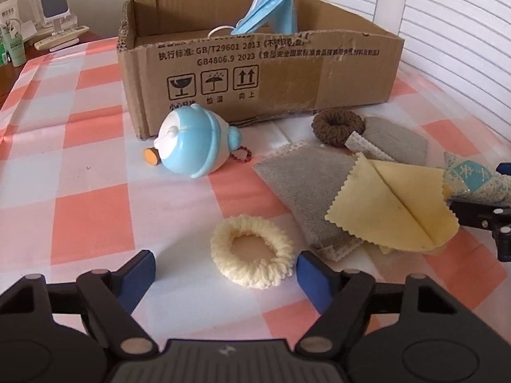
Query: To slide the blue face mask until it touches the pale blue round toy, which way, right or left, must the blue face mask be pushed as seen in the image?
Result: Left
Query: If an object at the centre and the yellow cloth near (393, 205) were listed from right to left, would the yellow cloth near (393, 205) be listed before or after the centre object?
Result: Before
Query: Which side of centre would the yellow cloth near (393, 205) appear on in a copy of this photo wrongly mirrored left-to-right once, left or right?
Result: Left
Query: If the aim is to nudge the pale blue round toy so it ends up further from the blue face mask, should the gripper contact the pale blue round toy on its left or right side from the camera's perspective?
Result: Right
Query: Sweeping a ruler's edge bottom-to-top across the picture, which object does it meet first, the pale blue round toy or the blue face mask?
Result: The pale blue round toy
